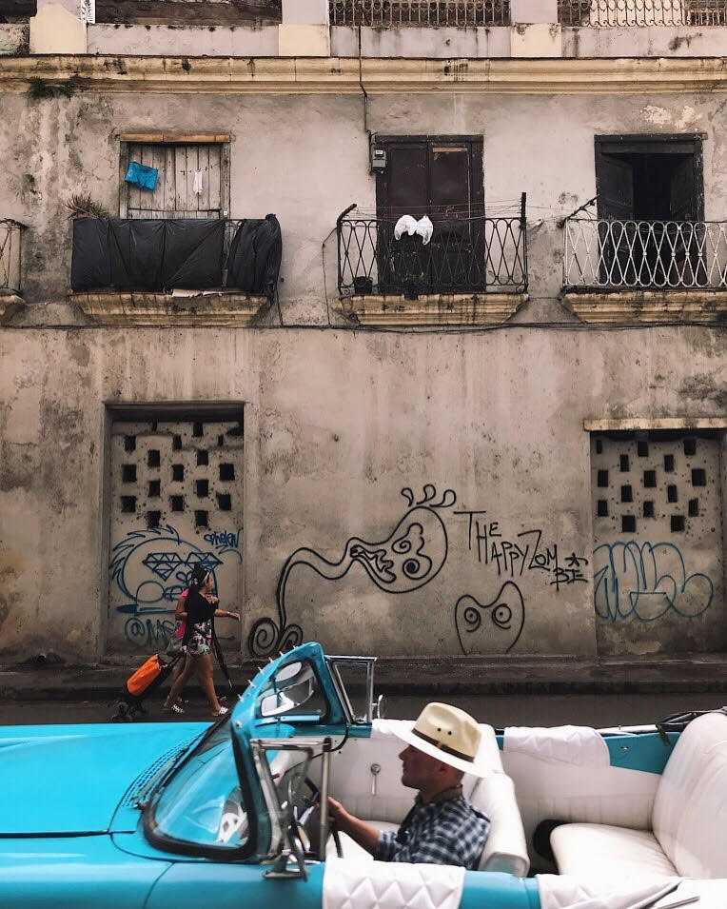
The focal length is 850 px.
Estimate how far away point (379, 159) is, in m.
11.812
